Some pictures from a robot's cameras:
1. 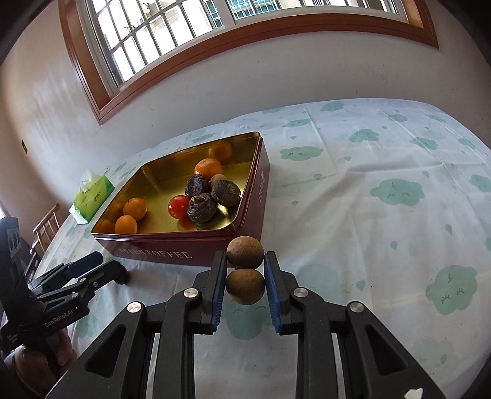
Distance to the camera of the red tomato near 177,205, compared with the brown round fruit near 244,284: farther.
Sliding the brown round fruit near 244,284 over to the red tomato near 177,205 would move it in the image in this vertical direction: up.
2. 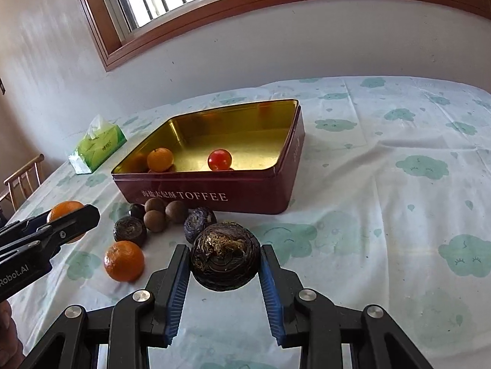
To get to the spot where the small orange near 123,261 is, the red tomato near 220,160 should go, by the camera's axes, 8.8 centimeters left, 10.3 centimeters down and 9.4 centimeters back.
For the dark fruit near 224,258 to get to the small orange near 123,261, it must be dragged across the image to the left.
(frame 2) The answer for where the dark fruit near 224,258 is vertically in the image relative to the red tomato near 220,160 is down.
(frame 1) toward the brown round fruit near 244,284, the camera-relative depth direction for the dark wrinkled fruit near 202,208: closer
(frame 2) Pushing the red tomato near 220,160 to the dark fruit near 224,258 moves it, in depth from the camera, closer
